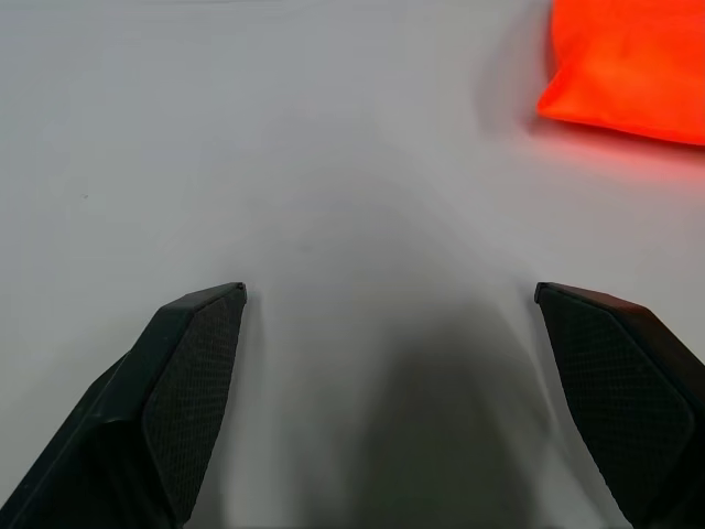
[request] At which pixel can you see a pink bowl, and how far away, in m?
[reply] Can't see any pink bowl.
[request] Between the spot at column 652, row 118 and the pouch @ column 628, row 66, how far is it?
[reply] Roughly 0.018 m.
[request] Depth reading at the spot at column 277, row 338?
[reply] Roughly 0.100 m.
